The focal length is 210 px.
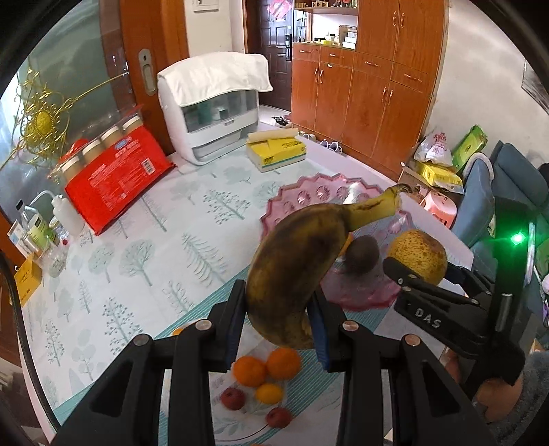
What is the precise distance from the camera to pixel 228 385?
0.23 metres

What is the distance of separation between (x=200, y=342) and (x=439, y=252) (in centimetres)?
21.3

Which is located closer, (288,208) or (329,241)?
(329,241)

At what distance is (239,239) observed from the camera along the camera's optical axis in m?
0.39

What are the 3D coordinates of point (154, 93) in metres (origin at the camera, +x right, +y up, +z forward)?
(-0.357, 0.420, 0.460)

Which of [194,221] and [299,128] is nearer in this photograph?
[194,221]

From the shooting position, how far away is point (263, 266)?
0.10 metres

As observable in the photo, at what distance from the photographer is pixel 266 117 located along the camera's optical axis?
2.56m

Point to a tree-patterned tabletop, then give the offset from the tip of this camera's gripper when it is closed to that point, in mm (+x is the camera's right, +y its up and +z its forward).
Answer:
(144, 240), offset (-276, 18, 264)

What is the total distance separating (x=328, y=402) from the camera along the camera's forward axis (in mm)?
215

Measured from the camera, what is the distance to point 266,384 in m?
0.22

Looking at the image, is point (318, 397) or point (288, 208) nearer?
point (318, 397)

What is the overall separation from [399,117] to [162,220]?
1761 millimetres

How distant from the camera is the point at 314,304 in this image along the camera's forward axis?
95 millimetres

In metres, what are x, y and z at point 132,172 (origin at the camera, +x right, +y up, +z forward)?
(-0.354, 0.152, 0.429)

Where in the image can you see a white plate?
[240, 422]

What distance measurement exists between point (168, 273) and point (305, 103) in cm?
217.0

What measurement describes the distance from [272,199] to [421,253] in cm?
25.1

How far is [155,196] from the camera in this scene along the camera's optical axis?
479 millimetres
